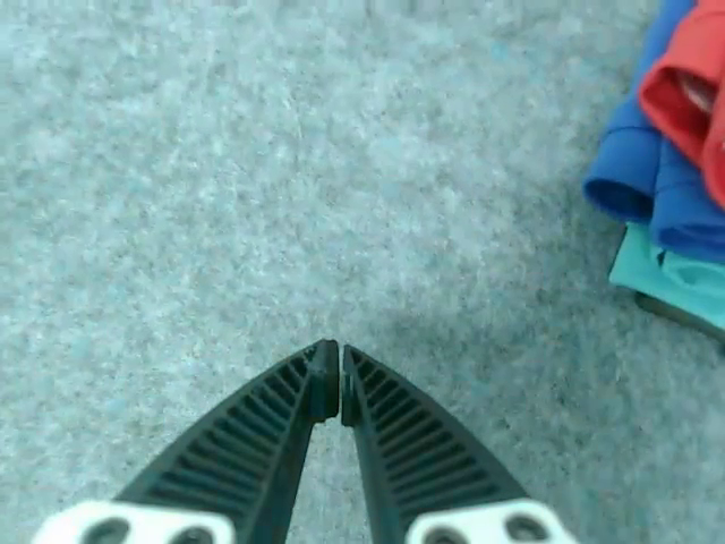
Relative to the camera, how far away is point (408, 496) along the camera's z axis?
0.273 ft

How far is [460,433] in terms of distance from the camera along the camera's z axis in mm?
96

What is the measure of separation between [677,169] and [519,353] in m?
0.068

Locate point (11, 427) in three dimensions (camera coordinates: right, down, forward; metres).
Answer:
(-0.111, 0.047, 0.156)

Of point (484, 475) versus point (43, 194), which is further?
point (43, 194)

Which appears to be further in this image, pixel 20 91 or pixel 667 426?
pixel 20 91

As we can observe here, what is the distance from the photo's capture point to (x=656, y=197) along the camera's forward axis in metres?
0.131

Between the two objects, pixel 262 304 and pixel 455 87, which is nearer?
pixel 262 304

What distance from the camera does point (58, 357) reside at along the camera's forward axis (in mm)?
161

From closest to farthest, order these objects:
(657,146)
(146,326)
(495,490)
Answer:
1. (495,490)
2. (657,146)
3. (146,326)

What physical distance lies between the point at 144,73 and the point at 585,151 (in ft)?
0.532

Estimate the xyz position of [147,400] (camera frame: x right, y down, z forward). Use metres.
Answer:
(-0.069, 0.039, 0.158)

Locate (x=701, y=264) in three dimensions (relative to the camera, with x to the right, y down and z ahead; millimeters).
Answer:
(83, -2, 130)

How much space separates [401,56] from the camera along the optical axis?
19.2 cm

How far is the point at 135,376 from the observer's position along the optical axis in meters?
0.160

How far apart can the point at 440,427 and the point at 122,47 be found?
0.183 metres

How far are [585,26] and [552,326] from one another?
117 millimetres

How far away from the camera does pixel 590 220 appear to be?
17.3cm

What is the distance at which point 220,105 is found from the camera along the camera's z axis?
0.610 feet

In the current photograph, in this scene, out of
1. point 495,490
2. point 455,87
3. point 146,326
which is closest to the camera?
point 495,490

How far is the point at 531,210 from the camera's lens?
0.174 m

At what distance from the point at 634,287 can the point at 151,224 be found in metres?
0.157

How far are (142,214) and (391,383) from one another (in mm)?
112
